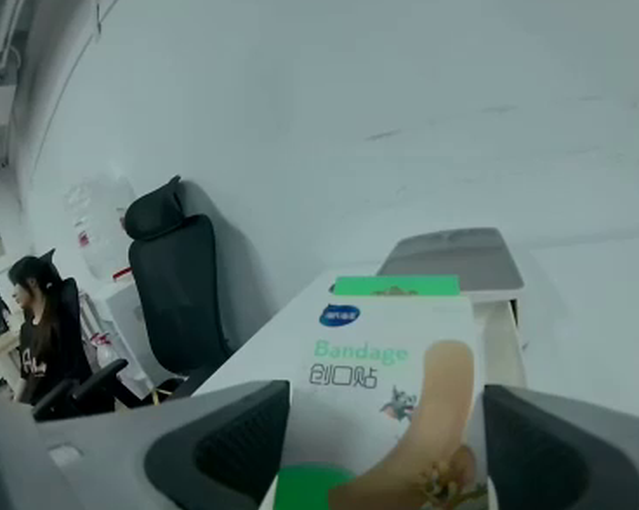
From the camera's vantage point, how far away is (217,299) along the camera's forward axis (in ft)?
2.75

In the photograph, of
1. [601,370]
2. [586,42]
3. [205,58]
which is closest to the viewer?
[601,370]

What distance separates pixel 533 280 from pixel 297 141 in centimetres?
62.5

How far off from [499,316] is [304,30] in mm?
742

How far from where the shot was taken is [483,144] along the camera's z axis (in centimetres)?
45.3

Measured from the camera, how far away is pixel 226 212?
33.78 inches

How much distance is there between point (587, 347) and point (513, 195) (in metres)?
0.37

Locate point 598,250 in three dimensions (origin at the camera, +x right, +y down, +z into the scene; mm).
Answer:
(548, -8, 338)

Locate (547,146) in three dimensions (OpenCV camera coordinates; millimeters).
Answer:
(459, -233, 386)

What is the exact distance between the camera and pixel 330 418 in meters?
0.08

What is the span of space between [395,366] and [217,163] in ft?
2.83

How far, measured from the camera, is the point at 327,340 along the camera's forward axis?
10.1 cm

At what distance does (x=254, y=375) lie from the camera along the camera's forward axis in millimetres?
394

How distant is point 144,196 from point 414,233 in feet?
3.15

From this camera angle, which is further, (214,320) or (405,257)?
(214,320)

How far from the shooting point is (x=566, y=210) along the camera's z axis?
403 millimetres

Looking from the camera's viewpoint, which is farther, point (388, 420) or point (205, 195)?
point (205, 195)

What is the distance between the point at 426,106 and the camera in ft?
1.59

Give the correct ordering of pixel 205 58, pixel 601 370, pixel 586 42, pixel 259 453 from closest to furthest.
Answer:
pixel 259 453 → pixel 601 370 → pixel 586 42 → pixel 205 58

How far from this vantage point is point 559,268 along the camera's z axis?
0.35 metres

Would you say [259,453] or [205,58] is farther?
[205,58]

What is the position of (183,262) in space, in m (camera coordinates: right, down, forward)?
(-0.462, 0.026, 0.881)

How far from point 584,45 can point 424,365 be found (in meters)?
0.70
